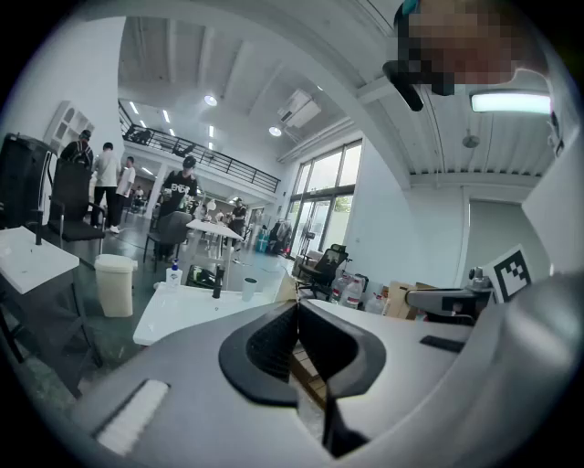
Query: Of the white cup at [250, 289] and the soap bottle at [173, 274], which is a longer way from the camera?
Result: white cup
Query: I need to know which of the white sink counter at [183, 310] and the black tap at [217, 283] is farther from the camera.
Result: black tap
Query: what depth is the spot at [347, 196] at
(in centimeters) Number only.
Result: 368
